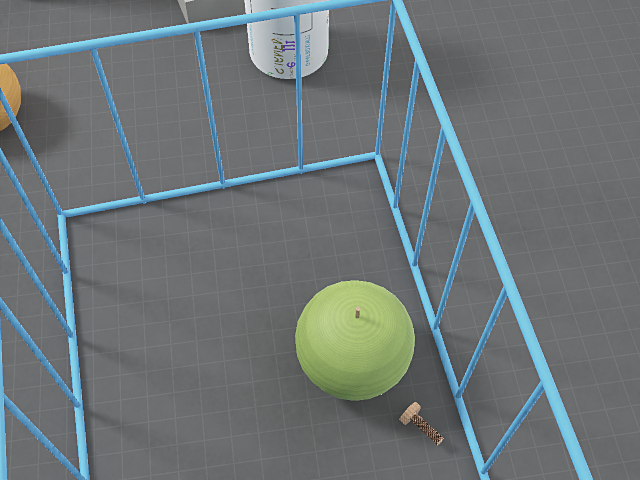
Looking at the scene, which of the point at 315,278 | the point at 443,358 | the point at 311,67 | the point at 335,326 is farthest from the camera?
the point at 311,67

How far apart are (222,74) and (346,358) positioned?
0.28m

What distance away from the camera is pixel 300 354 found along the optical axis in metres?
0.47

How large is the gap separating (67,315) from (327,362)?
0.18 m

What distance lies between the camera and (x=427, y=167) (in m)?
0.58

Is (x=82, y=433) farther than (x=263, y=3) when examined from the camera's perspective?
No

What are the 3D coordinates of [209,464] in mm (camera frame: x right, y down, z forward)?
(-64, 130, 474)

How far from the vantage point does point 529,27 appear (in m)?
0.65

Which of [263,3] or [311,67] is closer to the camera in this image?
[263,3]

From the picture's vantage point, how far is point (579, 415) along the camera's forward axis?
490 mm

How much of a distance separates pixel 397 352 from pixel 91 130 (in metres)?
0.29

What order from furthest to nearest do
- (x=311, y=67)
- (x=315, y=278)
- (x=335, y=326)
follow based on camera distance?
(x=311, y=67) → (x=315, y=278) → (x=335, y=326)

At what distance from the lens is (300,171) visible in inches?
22.57

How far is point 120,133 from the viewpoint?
0.50 meters

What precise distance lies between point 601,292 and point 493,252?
0.20 metres

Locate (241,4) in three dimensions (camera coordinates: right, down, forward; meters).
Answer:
(-0.061, -0.184, 0.641)

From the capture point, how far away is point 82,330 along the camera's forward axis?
0.52 metres

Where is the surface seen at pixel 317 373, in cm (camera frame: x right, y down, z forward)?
(-0.1, 7.5, 45.8)

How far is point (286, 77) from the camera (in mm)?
612

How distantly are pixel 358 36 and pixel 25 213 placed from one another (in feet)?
0.93

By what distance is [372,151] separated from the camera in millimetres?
588

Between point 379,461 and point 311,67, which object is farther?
point 311,67

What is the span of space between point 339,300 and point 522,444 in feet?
0.46
